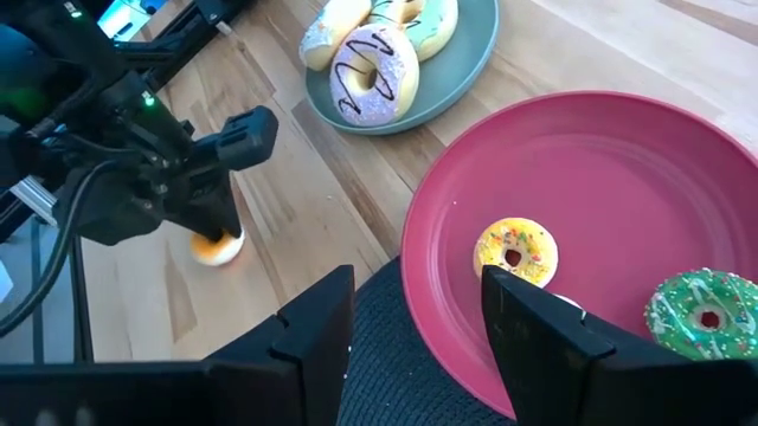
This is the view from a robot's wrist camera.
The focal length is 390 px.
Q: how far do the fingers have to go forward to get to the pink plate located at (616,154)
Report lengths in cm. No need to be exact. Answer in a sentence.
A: Moving straight along its axis, the tool tip reaches the level of the pink plate located at (616,154) after 14 cm.
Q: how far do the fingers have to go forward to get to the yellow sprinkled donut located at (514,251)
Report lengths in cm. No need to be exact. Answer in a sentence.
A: Moving straight along its axis, the tool tip reaches the level of the yellow sprinkled donut located at (514,251) after 12 cm.
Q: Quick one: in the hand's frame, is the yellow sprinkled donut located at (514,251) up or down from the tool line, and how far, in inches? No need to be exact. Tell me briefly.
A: It's 2 in down in the gripper's frame.
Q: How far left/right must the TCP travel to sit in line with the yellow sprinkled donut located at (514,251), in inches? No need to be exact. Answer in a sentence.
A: The side-to-side move that centers the gripper on the yellow sprinkled donut located at (514,251) is 3 in to the right.
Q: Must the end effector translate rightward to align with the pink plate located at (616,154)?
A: Yes
